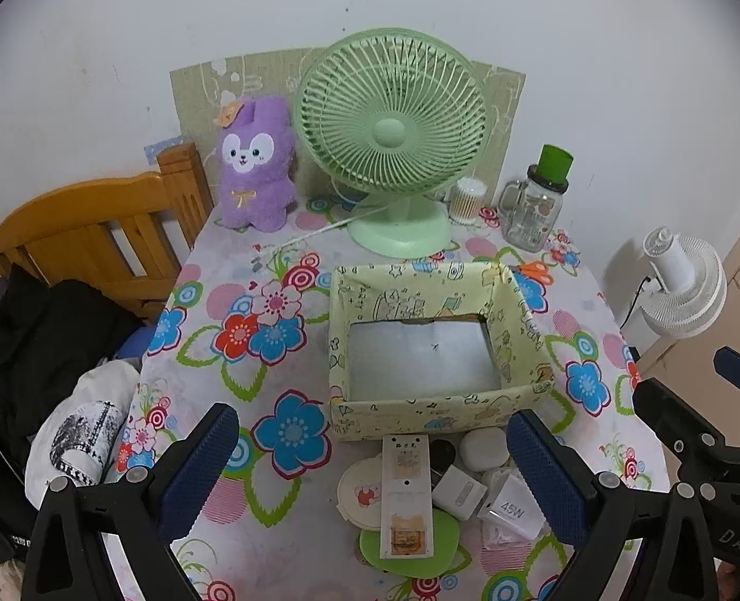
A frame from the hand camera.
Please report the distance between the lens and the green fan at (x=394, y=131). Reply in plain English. From the lens, the green fan at (x=394, y=131) is about 295 millimeters away.
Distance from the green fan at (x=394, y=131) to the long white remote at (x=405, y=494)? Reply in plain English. The vector from the long white remote at (x=405, y=494) to the green fan at (x=394, y=131) has a length of 342 millimeters.
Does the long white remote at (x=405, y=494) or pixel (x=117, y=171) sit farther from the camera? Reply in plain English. From the camera's viewpoint, the farther of the long white remote at (x=405, y=494) and pixel (x=117, y=171) is pixel (x=117, y=171).
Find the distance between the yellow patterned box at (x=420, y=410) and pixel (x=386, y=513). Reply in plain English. Pixel (x=386, y=513) lies at a distance from the yellow patterned box at (x=420, y=410) of about 96 millimeters.
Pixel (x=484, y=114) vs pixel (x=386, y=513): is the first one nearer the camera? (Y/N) N
